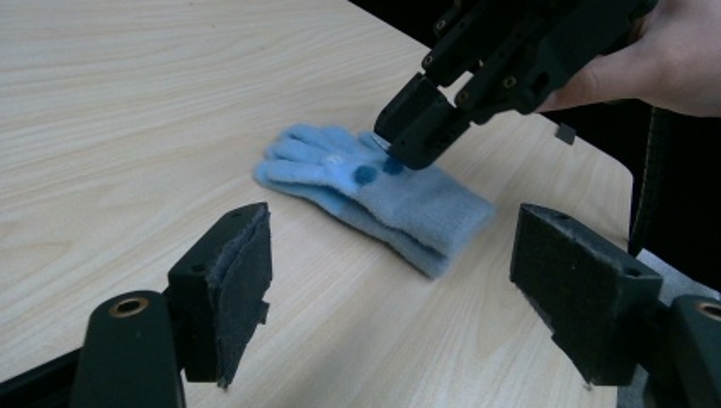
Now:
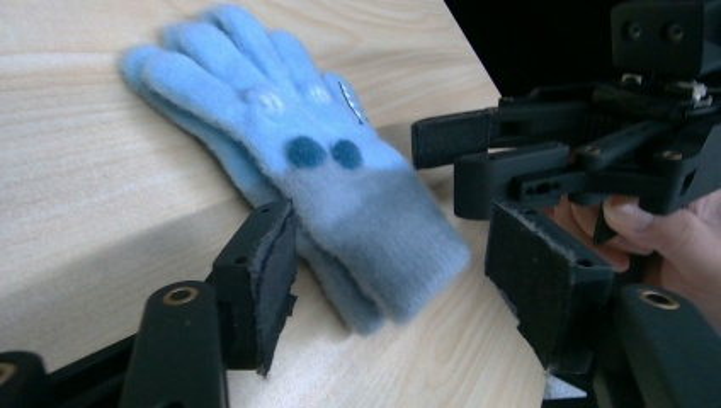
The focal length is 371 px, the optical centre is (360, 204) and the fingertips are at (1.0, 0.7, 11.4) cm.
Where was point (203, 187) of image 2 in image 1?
[314, 222]
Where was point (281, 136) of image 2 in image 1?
[348, 172]
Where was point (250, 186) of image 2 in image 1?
[340, 209]
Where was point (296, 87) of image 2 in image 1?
[346, 151]
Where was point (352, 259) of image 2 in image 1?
[409, 225]
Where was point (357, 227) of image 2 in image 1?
[407, 207]
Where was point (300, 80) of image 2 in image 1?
[346, 147]
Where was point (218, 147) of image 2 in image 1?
[315, 196]
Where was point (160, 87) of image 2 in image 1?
[278, 177]
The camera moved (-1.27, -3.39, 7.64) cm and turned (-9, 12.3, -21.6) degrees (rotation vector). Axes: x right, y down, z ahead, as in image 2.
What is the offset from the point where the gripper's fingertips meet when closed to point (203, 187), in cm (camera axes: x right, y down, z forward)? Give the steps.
In image 1: (314, 222)
Lens distortion: small
Corrected for the turn = (314, 222) rotated by (9, -12.3, 21.6) degrees = (238, 129)
Disparity in y = 129 - 187 = -58 px
Pixels from centre = 129 - 204 = -75 px
Depth = (focal length * move down - pixels from centre * move ahead) / disparity = (371 * (-3.39) - (-75) * 7.64) / (-58) = (-1257.69 - (-573)) / (-58) = -684.69 / (-58) = 11.8 cm
Right of the camera = (x - centre x) * depth / focal length = (203 - 360) * 11.8 / 371 = -5.0 cm
Down from the camera = (y - centre y) * depth / focal length = (187 - 204) * 11.8 / 371 = -0.5 cm
From the fingertips = (right, down, depth) - fingertips = (-5.0, -0.5, 11.8) - (1.0, 0.7, 11.4) = (-6.0, -1.2, 0.4) cm
If I closed now, would that point be between the fingertips? no
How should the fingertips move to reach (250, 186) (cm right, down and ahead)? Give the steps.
In image 1: (340, 209)
Lens distortion: small
Corrected for the turn = (340, 209) rotated by (9, -12.3, 21.6) degrees = (270, 127)
Disparity in y = 127 - 186 = -59 px
Pixels from centre = 127 - 204 = -77 px
Depth = (focal length * move down - pixels from centre * move ahead) / disparity = (371 * (-3.39) - (-77) * 7.64) / (-59) = (-1257.69 - (-588.28)) / (-59) = -669.41 / (-59) = 11.3 cm
Right of the camera = (x - centre x) * depth / focal length = (250 - 360) * 11.3 / 371 = -3.4 cm
Down from the camera = (y - centre y) * depth / focal length = (186 - 204) * 11.3 / 371 = -0.5 cm
From the fingertips = (right, down, depth) - fingertips = (-3.4, -0.5, 11.3) - (1.0, 0.7, 11.4) = (-4.4, -1.2, -0.1) cm
If I closed now, would that point be between the fingertips? maybe
